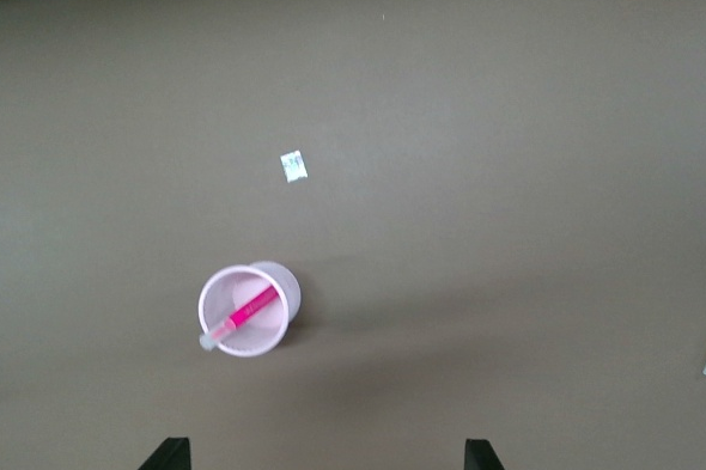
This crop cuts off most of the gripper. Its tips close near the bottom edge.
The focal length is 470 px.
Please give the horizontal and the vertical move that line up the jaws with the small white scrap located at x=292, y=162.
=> Move the gripper 66 millimetres to the left and 157 millimetres up.
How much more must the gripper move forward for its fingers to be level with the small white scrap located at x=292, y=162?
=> That'd be 375 millimetres.
